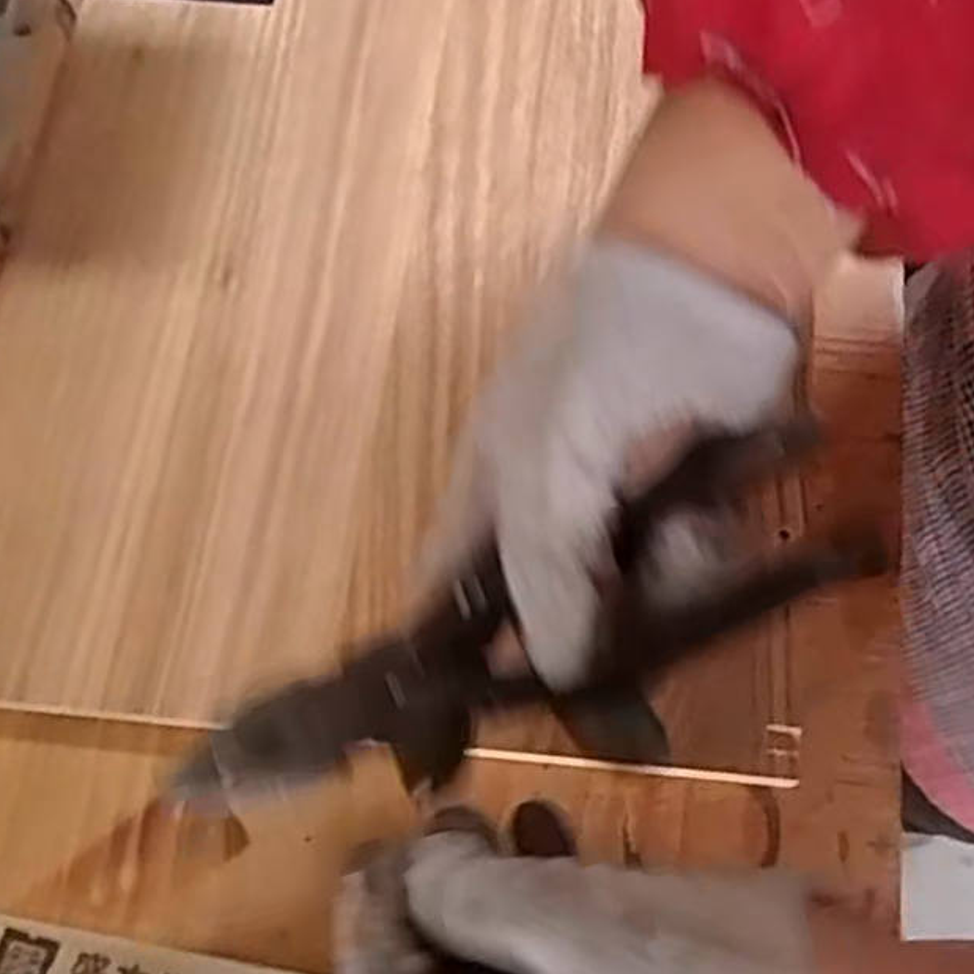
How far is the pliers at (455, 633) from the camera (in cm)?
27.5
